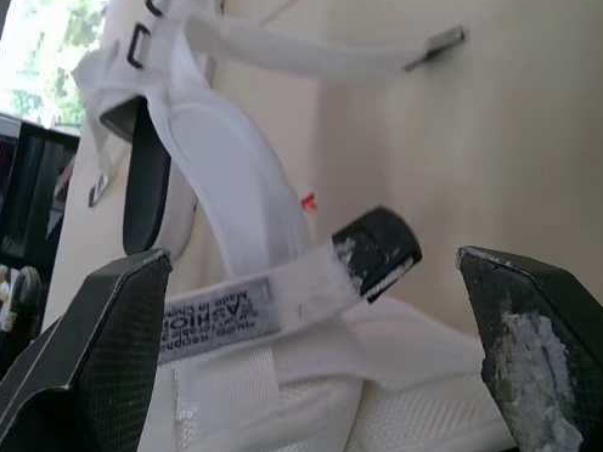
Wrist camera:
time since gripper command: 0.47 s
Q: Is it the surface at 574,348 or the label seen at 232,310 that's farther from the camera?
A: The label seen at 232,310
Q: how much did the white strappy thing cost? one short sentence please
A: i can't tell its price from a photo.
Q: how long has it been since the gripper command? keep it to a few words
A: 0.47 s
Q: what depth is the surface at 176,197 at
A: 32.6 cm
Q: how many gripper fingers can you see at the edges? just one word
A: two
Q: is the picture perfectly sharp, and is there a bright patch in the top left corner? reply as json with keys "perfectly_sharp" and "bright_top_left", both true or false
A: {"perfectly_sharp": false, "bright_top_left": true}
